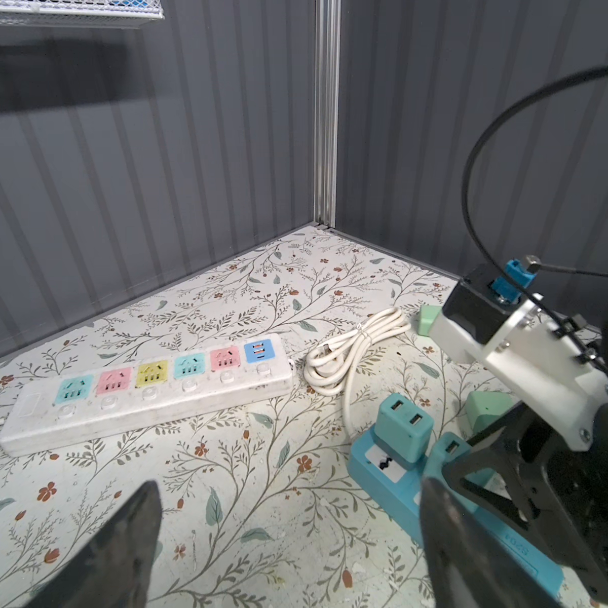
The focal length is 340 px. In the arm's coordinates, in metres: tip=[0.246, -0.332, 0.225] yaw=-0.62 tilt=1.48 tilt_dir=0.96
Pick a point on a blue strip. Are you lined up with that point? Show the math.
Blue strip: at (378, 478)
Spot straight below the gripper: below the image
Gap right in the image ≈ 0.068 m
Gap up in the image ≈ 0.118 m
Image right, in the arm's axes = (cos(yaw), sin(yaw)) = (cos(-0.62), sin(-0.62)) = (0.814, -0.581)
Image up, in the arm's axes = (-sin(yaw), cos(yaw)) = (0.581, 0.814)
Move = gap right × image right + gap up × image up = 0.068 × (0.814, -0.581) + 0.118 × (0.581, 0.814) = (0.124, 0.057) m
New position = tip + move = (0.246, -0.332) + (0.124, 0.057) = (0.370, -0.275) m
Distance to move = √(0.124² + 0.057²) = 0.136 m
Lined up (within 0.02 m)? 0.136 ≥ 0.02, so no
